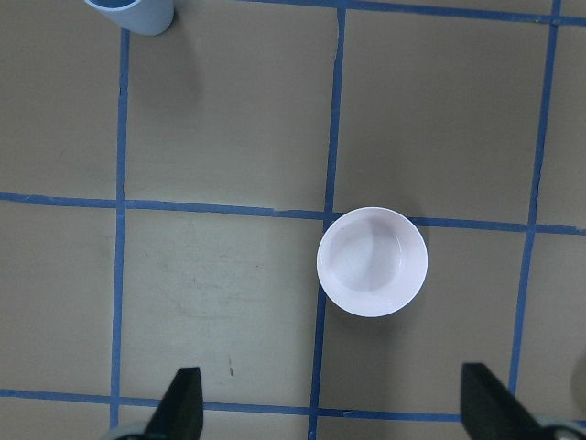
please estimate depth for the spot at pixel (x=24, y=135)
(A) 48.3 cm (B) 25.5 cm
(A) 48.3 cm

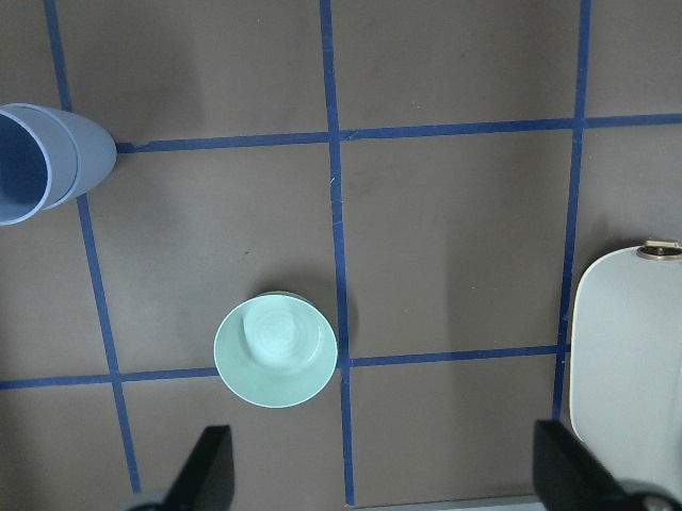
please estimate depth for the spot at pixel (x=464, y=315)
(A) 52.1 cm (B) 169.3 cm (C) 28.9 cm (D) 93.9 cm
(A) 52.1 cm

